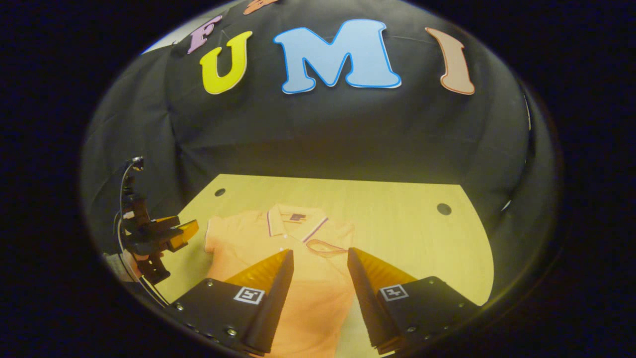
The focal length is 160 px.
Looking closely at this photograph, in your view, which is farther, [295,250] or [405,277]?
[295,250]

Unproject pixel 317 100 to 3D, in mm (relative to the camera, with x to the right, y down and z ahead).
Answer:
(-3, -271, 406)

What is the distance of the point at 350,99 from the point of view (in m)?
0.381

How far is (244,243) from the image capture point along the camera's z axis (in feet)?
1.198

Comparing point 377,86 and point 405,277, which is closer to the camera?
point 405,277

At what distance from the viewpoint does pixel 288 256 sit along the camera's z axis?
133 millimetres

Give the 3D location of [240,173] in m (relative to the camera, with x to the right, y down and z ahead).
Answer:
(-0.383, -0.052, 0.709)

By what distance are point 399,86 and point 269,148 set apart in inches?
19.81

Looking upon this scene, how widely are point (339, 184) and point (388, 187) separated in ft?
0.580

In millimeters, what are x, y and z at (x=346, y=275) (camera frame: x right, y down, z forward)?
(57, 214, 271)

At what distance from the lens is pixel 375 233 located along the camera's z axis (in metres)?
0.364

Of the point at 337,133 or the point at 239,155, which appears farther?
the point at 239,155

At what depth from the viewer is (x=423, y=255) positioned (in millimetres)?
278

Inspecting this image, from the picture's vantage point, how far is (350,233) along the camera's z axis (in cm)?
37.3

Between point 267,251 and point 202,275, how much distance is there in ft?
0.710

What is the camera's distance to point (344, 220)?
0.419 meters

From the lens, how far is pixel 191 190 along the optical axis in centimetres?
75.5

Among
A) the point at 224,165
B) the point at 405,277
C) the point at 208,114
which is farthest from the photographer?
the point at 224,165

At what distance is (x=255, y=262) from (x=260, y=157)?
45.3 centimetres

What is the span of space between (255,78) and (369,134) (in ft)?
1.419

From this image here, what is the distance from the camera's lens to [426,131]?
374 millimetres

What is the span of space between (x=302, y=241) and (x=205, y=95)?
2.424 ft

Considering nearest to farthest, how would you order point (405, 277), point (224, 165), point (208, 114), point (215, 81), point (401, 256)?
point (405, 277) < point (401, 256) < point (215, 81) < point (208, 114) < point (224, 165)
